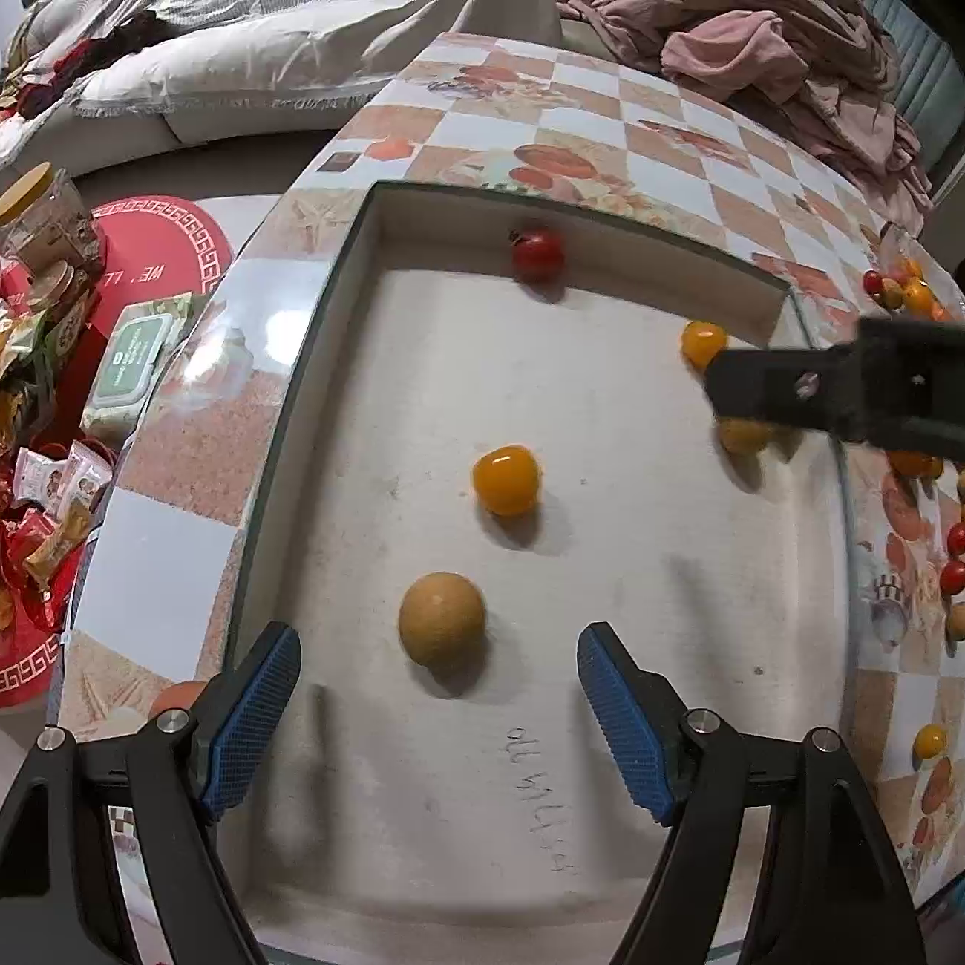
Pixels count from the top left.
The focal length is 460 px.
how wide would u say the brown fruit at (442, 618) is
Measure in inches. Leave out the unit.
1.0
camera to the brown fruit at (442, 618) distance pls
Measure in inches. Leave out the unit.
4.7
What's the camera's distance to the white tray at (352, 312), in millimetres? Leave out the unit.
176
